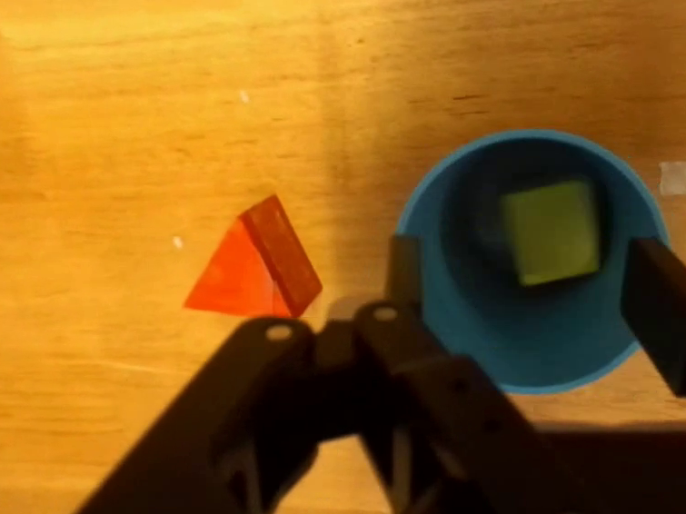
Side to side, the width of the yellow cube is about 3 cm.
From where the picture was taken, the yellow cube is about 25 cm away.
